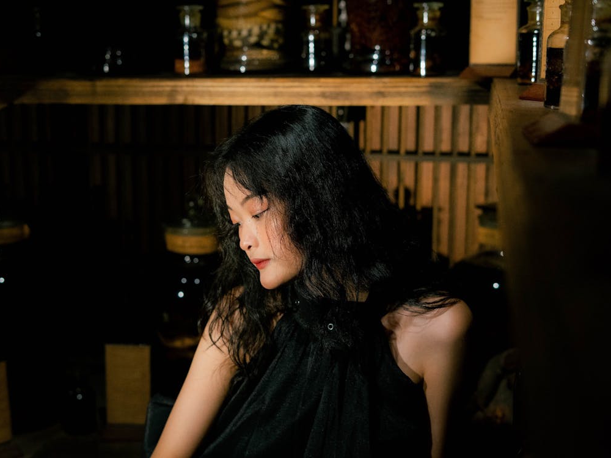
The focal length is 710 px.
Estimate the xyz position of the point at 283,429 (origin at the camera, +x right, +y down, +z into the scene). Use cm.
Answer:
(-5, 44, 155)

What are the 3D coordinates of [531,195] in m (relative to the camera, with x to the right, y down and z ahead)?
(0.14, -0.02, 0.43)

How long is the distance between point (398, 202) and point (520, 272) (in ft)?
6.84

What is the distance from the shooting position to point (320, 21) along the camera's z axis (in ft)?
6.79

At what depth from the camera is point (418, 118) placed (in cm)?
244

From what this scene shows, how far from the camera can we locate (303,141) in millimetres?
1401

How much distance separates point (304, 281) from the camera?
1.50 metres

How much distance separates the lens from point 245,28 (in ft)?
6.62

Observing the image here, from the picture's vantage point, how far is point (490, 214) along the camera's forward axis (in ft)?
6.90

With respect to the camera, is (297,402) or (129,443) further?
(129,443)

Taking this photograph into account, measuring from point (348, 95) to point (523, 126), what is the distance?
3.74 ft

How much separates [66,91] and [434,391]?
126 cm

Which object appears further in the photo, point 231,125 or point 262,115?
point 231,125

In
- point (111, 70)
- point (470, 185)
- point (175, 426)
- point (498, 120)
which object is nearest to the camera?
point (498, 120)

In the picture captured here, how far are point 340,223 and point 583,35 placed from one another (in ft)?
2.61

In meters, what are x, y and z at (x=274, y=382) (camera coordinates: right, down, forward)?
(-0.07, 0.35, 1.60)

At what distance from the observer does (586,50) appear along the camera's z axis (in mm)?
712

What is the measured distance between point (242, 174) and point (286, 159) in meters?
0.09

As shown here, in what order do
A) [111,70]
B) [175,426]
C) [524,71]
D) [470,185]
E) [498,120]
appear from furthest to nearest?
1. [470,185]
2. [111,70]
3. [175,426]
4. [524,71]
5. [498,120]

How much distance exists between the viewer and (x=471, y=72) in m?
1.73

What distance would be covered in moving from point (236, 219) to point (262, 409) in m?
0.46

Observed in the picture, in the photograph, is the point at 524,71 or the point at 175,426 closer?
the point at 524,71

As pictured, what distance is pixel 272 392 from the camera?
159 centimetres
